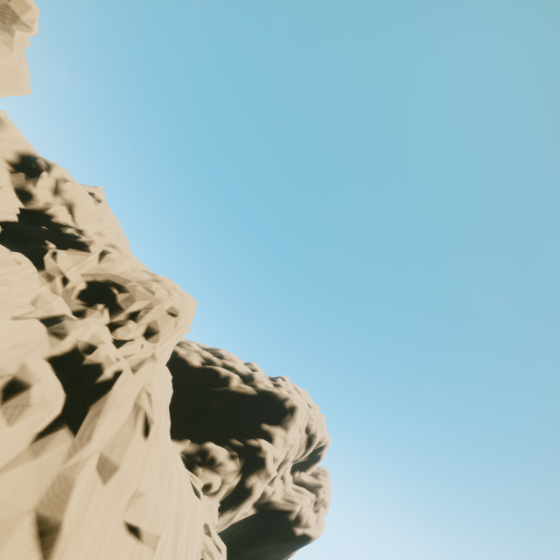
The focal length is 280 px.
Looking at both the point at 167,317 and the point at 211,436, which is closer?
the point at 167,317

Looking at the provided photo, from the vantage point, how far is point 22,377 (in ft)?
29.4

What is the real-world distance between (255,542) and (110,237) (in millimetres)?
33799

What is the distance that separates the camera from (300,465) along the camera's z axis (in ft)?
121

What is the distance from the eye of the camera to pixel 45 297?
46.3 feet

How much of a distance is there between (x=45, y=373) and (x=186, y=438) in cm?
1640

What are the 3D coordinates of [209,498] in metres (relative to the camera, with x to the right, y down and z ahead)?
(-5.42, 16.80, 21.55)

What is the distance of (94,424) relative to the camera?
9.28 m

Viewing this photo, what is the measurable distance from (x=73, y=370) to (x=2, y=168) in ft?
64.1

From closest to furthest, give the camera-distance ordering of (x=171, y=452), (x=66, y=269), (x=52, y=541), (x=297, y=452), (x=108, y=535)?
1. (x=52, y=541)
2. (x=108, y=535)
3. (x=171, y=452)
4. (x=66, y=269)
5. (x=297, y=452)

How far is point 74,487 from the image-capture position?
7559mm

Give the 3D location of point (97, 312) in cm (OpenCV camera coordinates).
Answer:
(-1030, 185, 1581)

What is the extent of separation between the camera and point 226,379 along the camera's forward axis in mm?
29000

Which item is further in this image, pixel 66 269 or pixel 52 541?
pixel 66 269

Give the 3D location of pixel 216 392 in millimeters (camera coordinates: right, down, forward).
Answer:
(-6216, 11018, 27438)

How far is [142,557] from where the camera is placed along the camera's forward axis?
28.6 feet

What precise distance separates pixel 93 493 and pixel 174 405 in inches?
735

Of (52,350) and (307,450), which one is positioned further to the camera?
(307,450)

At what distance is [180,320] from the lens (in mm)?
19938

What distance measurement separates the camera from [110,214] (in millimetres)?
36875

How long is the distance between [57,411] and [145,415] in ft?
9.78

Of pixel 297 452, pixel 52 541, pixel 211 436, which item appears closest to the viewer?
pixel 52 541

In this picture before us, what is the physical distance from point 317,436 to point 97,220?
34.9 meters
